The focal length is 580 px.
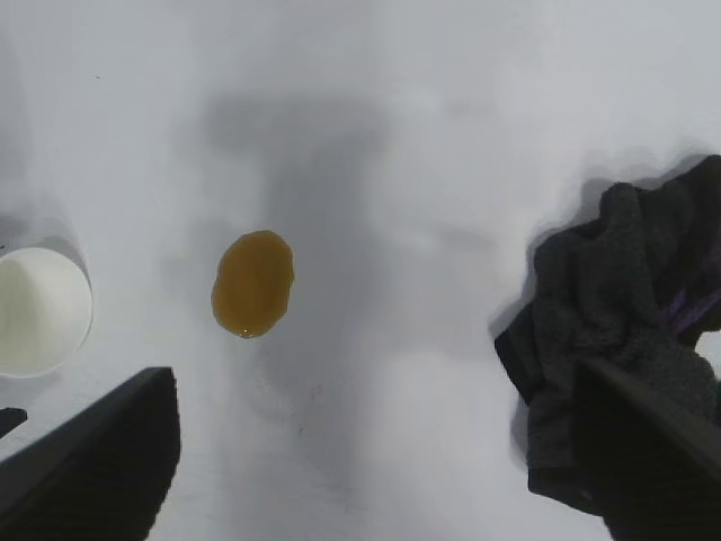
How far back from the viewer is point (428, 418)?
25.4 centimetres

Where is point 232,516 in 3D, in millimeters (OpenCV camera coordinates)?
(-63, 124, 279)

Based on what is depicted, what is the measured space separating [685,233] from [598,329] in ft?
0.149

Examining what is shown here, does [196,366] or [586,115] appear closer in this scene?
[586,115]

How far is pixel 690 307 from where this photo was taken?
0.688 feet

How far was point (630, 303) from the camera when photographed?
0.210 meters

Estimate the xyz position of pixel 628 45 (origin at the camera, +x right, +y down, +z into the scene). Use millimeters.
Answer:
(106, -85, 234)

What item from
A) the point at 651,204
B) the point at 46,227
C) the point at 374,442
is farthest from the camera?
the point at 46,227

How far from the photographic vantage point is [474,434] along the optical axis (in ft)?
0.813

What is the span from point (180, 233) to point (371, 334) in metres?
0.114

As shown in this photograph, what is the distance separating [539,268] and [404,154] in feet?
0.257

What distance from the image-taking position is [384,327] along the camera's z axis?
26.2cm

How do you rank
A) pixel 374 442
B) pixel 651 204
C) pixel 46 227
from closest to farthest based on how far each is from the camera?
pixel 651 204
pixel 374 442
pixel 46 227

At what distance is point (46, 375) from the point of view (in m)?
0.321

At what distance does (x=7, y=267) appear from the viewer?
327mm

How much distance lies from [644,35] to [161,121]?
9.13 inches

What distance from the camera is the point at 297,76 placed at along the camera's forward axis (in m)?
0.283

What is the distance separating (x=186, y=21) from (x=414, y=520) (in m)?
0.270

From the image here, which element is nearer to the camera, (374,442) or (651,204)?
(651,204)

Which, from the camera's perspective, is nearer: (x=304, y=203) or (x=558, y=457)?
(x=558, y=457)

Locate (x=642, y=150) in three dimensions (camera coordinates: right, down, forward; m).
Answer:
(0.110, -0.042, 0.230)

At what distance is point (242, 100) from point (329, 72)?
48mm

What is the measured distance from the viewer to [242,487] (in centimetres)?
27.9
